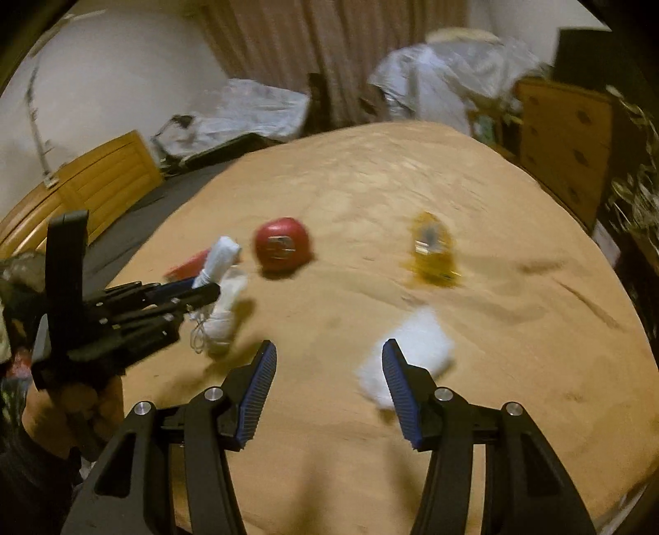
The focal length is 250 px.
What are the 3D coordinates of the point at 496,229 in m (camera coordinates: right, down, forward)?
(0.237, -0.073, 0.299)

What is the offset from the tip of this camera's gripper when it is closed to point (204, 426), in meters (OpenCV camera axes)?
(-0.039, 0.008, -0.069)

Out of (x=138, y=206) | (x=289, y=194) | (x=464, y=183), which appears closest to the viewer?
(x=464, y=183)

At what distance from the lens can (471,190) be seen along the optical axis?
1.292 feet

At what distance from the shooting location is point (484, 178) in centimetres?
41.6

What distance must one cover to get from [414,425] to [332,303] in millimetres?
203

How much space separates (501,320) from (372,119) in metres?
2.37

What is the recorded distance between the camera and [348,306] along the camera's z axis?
10.23 inches

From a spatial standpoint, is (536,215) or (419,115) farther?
(419,115)

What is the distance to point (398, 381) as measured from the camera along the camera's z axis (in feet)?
0.30

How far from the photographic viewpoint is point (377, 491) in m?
0.13

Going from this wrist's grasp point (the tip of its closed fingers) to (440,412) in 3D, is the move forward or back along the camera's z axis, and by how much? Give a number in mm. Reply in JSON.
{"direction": "back", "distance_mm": 61}

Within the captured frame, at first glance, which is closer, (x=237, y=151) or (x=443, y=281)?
(x=443, y=281)

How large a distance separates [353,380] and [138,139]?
2021mm

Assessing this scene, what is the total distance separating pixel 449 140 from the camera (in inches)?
25.81

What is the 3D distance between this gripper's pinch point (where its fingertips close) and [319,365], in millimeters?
96

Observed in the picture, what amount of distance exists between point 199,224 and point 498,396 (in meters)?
0.66

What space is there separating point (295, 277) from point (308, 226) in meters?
0.13

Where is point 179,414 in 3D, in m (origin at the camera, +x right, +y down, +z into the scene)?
(-0.052, 0.046, 0.067)

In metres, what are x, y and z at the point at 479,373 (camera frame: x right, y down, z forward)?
(0.122, 0.076, 0.171)

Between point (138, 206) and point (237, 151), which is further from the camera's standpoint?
point (237, 151)

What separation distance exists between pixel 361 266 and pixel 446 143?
0.62 meters

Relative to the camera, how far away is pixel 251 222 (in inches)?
19.15

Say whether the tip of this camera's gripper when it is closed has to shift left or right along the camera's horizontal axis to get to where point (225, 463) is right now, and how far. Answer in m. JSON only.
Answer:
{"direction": "left", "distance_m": 0.030}

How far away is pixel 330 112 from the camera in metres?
1.96

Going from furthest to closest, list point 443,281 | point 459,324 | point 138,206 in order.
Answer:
1. point 138,206
2. point 443,281
3. point 459,324

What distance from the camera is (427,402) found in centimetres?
7.4
